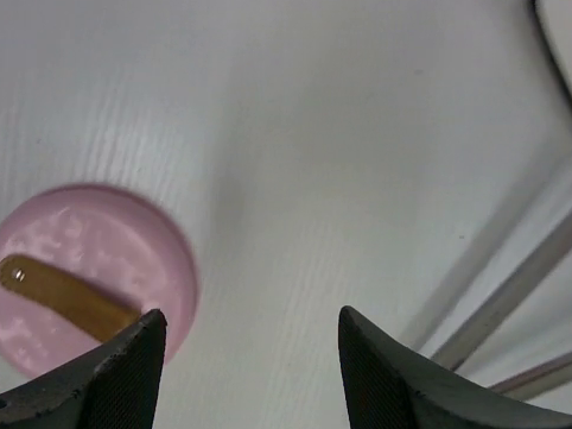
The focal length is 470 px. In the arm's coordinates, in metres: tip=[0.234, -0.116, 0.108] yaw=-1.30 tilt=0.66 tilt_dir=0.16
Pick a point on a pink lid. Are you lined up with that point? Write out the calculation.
Pink lid: pixel (99, 233)
Going straight down, the gripper lands at: (233, 252)
Gap right in the picture ≈ -0.066 m
Gap up in the picture ≈ 0.014 m
Picture right, in the arm's axes = (cos(yaw), sin(yaw)) = (cos(-1.30), sin(-1.30)) = (0.267, -0.964)
Picture up, in the arm's axes = (-sin(yaw), cos(yaw)) = (0.964, 0.267)
Move = gap right × picture right + gap up × picture up = -0.066 × (0.267, -0.964) + 0.014 × (0.964, 0.267) = (-0.004, 0.067) m
Target = tip + move = (0.234, -0.116) + (-0.004, 0.067) = (0.230, -0.049) m
Distance to move = √((-0.004)² + 0.067²) = 0.067 m
Lined up (within 0.02 m)? 0.067 ≥ 0.02, so no
